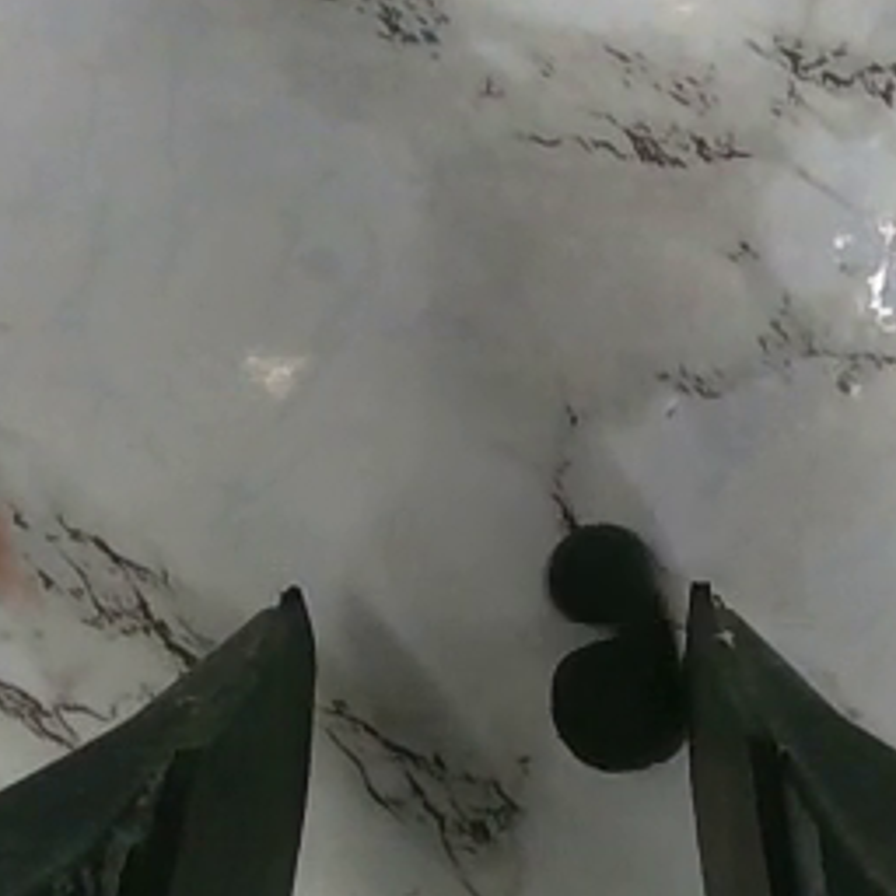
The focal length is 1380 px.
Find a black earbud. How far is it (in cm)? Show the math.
Pixel: (617, 691)
Edge pixels: (609, 525), (622, 770)
Size in pixels = sqrt((622 - 609)**2 + (770 - 525)**2) = 245 px
Real size ~ 3.1 cm
Depth = focal length * real size / size in pixels = 1380 * 3.1 / 245 = 17.5 cm
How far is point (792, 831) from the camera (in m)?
0.09
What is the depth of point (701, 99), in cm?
15.1
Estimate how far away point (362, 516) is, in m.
0.16
